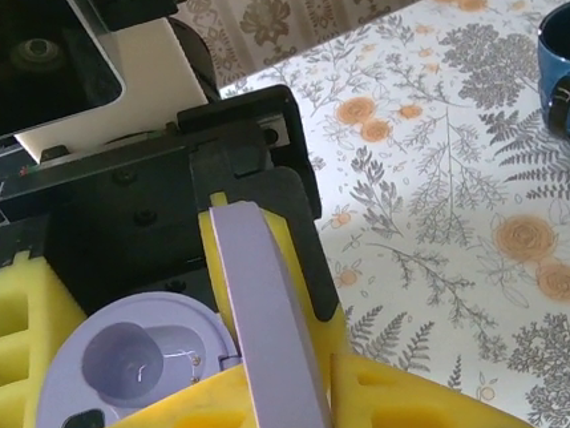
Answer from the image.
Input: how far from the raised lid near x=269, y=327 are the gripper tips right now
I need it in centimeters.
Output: approximately 2.8 centimetres
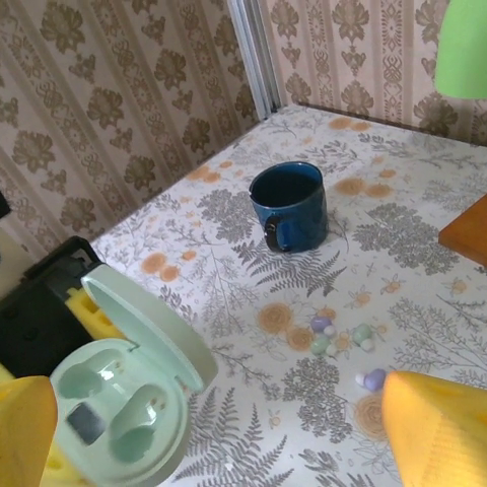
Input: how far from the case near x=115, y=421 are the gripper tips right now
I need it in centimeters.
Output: approximately 5.2 centimetres
